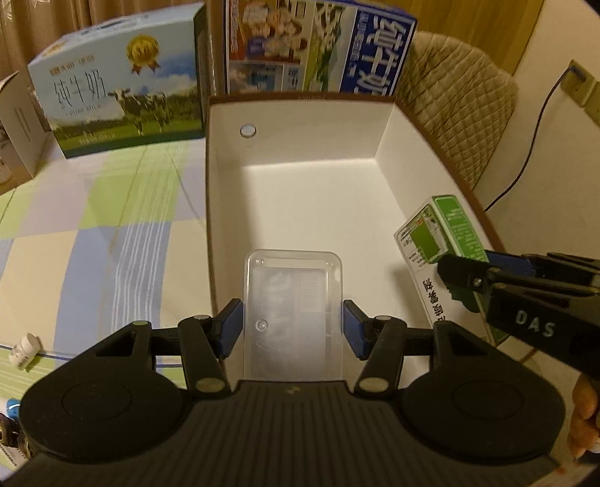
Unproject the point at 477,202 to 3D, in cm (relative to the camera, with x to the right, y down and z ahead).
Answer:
(18.3, -3.6, 23.4)

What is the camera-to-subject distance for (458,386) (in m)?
0.053

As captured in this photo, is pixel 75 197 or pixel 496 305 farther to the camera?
pixel 75 197

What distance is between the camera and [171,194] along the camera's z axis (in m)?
0.345

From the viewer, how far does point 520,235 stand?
56.9 cm

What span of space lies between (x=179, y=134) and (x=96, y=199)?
0.163 meters

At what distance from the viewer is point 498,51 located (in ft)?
1.356

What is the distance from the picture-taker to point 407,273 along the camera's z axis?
31.5cm

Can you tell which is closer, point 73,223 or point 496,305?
point 496,305

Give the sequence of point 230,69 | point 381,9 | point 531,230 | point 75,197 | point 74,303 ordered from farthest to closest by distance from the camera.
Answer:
point 531,230 → point 230,69 → point 75,197 → point 381,9 → point 74,303

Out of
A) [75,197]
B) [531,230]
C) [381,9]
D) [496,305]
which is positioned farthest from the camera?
[531,230]

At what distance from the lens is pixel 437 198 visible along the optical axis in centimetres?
18.6

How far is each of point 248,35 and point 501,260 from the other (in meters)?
0.412

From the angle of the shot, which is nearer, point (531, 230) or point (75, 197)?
point (75, 197)

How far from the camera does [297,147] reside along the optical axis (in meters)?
0.371

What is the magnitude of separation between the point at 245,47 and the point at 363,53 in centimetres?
17.5

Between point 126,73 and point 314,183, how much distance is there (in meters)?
0.312

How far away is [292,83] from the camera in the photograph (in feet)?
1.306

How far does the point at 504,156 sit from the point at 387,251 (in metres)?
0.581

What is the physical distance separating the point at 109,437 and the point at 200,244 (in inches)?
11.26

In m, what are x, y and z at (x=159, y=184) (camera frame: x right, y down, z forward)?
(-0.186, -0.074, 0.352)

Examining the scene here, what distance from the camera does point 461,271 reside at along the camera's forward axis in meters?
0.156

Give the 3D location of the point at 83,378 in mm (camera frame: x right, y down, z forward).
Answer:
(-54, 36, 50)
